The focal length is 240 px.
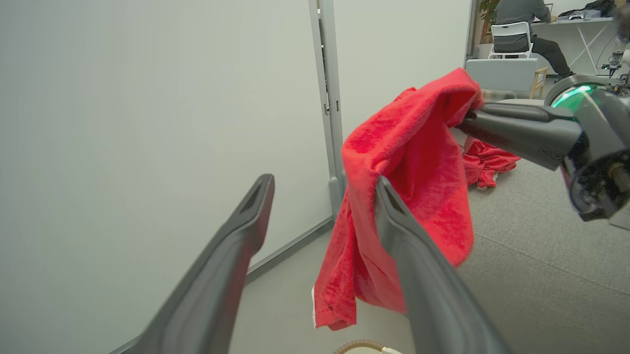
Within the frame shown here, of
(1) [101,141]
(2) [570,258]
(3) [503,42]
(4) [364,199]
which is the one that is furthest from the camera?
(3) [503,42]

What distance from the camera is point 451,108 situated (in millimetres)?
136

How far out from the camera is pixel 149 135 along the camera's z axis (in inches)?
19.21

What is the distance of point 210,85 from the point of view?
1.765ft

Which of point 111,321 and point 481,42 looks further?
point 481,42

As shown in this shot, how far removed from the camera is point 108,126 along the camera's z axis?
439mm

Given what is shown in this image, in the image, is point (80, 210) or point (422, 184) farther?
point (80, 210)

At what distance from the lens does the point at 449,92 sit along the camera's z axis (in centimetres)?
11.9

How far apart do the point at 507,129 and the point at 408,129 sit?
0.254 ft

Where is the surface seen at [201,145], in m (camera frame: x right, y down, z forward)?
(-0.264, -0.056, 0.559)

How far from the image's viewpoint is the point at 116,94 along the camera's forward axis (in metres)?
0.435

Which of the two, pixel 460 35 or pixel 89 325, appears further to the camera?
pixel 460 35

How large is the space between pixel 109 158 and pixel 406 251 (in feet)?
1.882

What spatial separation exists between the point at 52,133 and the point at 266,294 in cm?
63.4

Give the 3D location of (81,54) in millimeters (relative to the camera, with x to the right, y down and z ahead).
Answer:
(-398, -196, 387)

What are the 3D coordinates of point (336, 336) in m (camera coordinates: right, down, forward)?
(0.055, 0.416, 0.591)

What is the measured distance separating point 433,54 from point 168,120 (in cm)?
110.0

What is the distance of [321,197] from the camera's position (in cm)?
86.2

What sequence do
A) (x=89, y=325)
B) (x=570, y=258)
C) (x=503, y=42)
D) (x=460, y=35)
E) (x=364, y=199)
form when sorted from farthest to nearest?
(x=503, y=42) → (x=460, y=35) → (x=89, y=325) → (x=570, y=258) → (x=364, y=199)

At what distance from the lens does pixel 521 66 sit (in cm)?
207.3

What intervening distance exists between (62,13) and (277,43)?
16.15 inches

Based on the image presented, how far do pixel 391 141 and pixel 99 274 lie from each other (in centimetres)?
66.8

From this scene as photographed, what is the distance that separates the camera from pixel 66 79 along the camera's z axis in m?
0.382
